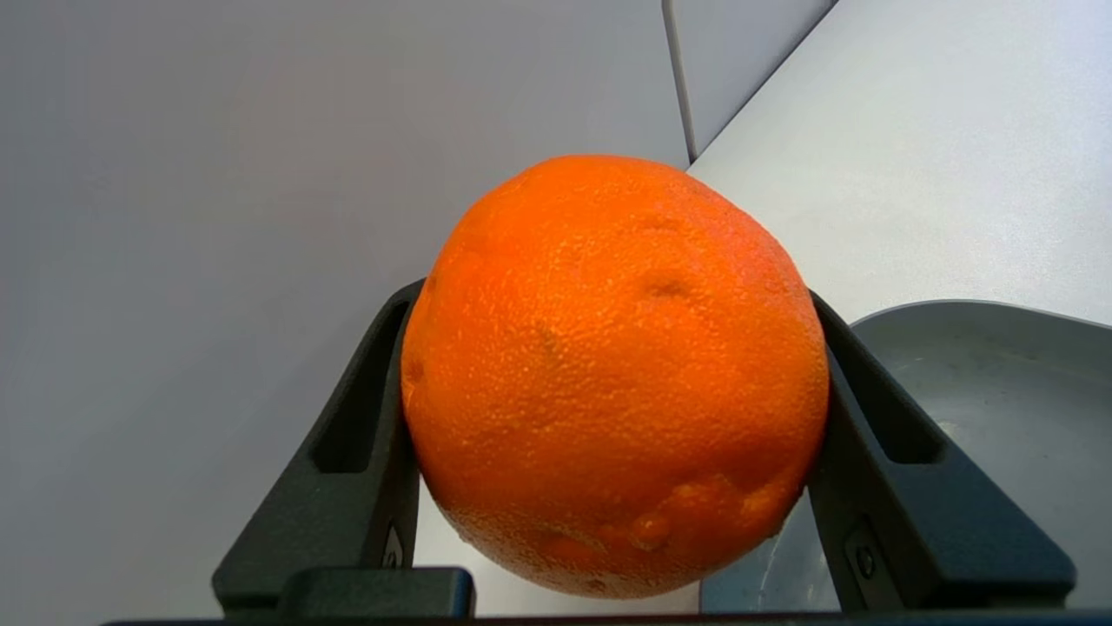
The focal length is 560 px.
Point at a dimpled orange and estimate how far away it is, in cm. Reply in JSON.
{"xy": [612, 373], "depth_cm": 6.9}
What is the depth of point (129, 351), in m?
0.13
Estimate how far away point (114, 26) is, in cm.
10.6
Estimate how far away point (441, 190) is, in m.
0.17
